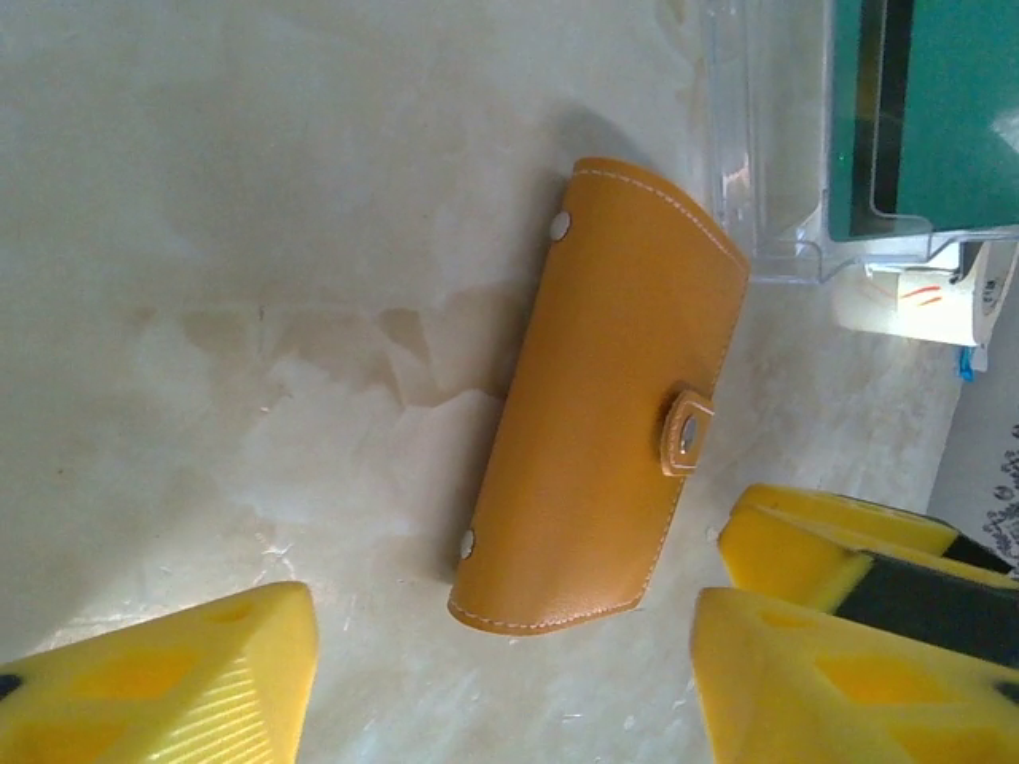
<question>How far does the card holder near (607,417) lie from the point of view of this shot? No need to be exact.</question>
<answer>Seen from the camera, the card holder near (607,417) lies at a depth of 14 cm.</answer>
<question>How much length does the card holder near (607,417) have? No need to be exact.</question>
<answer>The length of the card holder near (607,417) is about 10 cm.</answer>
